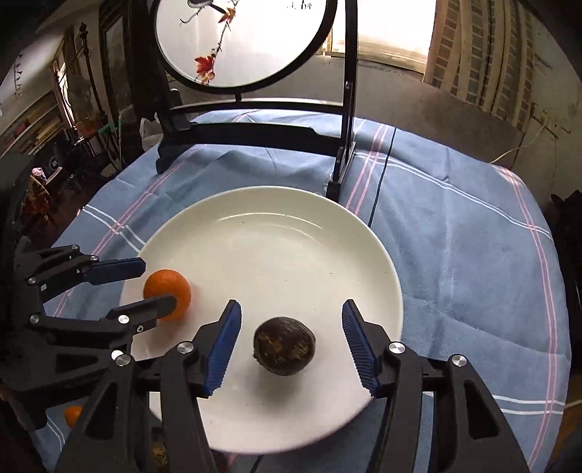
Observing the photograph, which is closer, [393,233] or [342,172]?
[393,233]

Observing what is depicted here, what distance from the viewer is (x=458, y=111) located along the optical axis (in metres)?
0.58

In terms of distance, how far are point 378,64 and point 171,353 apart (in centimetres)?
100.6

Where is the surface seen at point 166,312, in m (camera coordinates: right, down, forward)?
(-0.090, 0.046, 0.138)

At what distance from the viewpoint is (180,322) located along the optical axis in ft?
0.60

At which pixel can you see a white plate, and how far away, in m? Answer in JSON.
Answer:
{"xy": [276, 233], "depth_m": 0.240}

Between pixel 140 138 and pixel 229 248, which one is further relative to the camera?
pixel 140 138

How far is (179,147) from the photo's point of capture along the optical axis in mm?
391

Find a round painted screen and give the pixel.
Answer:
[248,42]

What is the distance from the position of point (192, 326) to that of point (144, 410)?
5.36 inches

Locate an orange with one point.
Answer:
(167, 292)

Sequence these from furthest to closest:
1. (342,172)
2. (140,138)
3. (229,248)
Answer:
(140,138)
(342,172)
(229,248)

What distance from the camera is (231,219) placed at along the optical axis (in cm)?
24.8

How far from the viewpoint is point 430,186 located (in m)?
0.30

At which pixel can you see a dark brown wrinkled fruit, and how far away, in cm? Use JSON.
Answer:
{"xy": [283, 345], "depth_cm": 13.3}

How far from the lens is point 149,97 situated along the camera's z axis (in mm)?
965

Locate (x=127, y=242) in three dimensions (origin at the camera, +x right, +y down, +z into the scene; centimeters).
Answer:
(-22.6, -0.7, 24.5)

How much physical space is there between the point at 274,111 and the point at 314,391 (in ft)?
1.81

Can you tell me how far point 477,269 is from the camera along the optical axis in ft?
0.67

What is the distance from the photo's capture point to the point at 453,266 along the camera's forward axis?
0.21 m

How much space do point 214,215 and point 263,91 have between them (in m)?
1.00
